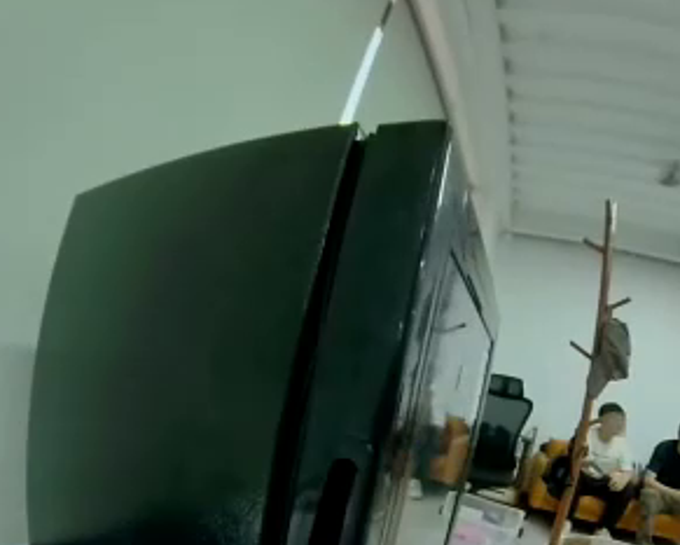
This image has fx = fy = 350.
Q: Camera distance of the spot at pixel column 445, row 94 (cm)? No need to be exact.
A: 201cm
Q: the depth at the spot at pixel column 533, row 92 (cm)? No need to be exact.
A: 215cm
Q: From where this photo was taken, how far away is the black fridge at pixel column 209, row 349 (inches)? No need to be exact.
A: 7in
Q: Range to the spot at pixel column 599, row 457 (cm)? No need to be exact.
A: 207cm
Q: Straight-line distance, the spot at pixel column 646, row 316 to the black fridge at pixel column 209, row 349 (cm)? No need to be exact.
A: 393cm
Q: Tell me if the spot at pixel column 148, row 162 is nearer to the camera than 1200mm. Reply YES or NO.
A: YES
